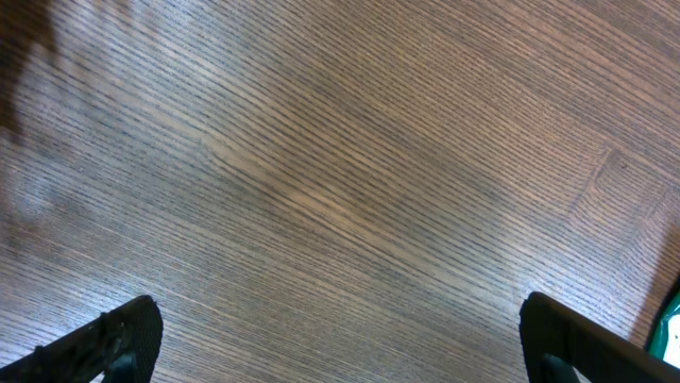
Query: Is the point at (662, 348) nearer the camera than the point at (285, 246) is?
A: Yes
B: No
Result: B: No
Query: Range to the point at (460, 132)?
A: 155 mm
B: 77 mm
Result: A: 155 mm
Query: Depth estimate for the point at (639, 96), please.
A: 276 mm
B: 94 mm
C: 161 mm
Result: C: 161 mm
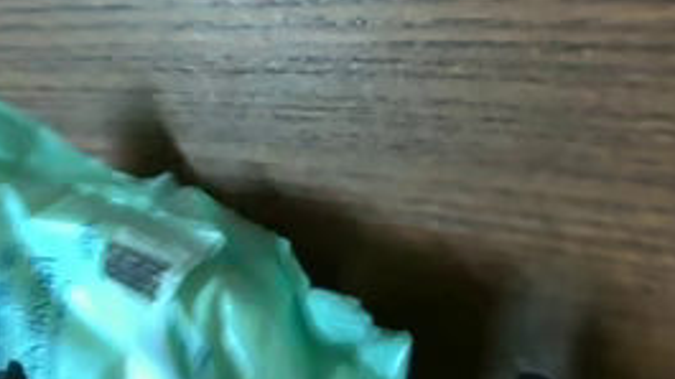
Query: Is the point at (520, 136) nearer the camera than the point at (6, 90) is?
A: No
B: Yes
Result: B: Yes
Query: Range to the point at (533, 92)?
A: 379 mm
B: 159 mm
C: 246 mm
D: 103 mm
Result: D: 103 mm
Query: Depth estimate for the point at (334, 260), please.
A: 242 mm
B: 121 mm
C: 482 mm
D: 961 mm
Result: B: 121 mm
